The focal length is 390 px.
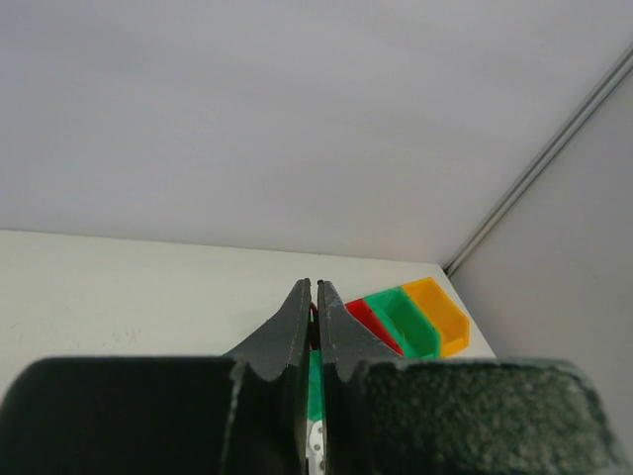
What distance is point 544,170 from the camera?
37.06 inches

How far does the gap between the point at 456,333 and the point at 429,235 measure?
10.79 inches

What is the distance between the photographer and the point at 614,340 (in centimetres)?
78.1

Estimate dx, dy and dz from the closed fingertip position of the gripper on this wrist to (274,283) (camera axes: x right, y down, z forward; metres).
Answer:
(-0.096, 0.070, 0.706)

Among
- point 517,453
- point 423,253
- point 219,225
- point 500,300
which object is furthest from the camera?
point 423,253

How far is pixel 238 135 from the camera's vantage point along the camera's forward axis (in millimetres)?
682

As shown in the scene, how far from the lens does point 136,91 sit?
1.910 feet

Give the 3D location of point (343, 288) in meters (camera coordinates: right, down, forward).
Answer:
(0.059, 0.106, 0.930)

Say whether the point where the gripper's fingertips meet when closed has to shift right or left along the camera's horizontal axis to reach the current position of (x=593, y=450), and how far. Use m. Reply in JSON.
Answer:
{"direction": "right", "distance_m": 0.023}

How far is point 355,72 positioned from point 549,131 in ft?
1.71

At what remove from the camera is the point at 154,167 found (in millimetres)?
683

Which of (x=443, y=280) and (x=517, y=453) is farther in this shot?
(x=443, y=280)

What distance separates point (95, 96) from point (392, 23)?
0.47m

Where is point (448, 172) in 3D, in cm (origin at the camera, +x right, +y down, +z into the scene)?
(29.9, -16.4, 89.4)

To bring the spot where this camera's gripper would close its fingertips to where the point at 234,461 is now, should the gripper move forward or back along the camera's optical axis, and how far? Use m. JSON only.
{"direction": "back", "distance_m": 0.116}

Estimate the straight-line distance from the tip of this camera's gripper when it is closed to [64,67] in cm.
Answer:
58.3

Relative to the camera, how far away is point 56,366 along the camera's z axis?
1.32 inches

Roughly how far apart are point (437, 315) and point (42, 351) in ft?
2.61

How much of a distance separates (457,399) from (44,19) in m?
0.65

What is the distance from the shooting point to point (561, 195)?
0.90 m

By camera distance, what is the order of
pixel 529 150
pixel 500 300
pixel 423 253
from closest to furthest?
pixel 529 150 → pixel 500 300 → pixel 423 253

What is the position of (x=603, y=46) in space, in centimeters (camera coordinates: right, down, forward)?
(55.7, -38.6, 75.1)

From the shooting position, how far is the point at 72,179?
25.87 inches

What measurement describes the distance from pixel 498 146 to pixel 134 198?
2.564 feet

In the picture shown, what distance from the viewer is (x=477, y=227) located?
108.0 cm

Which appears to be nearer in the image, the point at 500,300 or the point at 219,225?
the point at 219,225

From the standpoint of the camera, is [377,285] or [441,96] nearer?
[441,96]
